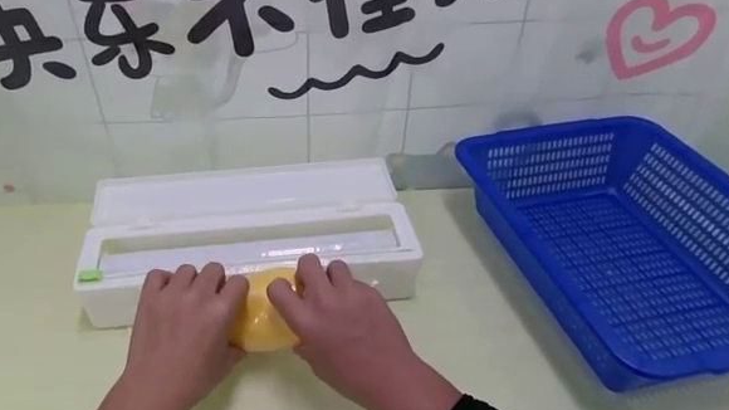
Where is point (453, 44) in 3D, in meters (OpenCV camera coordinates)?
(0.099, -0.197, 0.665)

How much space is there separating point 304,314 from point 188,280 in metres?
0.10

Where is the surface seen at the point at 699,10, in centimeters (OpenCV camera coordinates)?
(36.7, -23.8, 68.4)

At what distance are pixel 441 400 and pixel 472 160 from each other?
0.33 metres

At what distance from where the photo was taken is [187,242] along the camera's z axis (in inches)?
24.57

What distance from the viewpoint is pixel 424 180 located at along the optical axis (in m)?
0.81

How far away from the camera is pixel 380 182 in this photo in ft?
2.28

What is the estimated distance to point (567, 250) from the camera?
0.74m

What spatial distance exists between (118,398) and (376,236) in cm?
30.7

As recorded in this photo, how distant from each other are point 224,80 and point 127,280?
0.26 meters

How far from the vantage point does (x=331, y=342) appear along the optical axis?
1.566 ft

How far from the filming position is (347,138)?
2.434 feet

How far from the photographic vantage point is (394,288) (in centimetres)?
65.8

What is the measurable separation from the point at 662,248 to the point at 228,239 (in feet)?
1.62

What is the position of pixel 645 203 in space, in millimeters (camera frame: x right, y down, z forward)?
(341, -5, 782)

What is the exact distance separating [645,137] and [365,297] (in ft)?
1.56

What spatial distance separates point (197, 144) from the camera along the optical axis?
70.7 cm

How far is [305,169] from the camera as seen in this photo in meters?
0.70
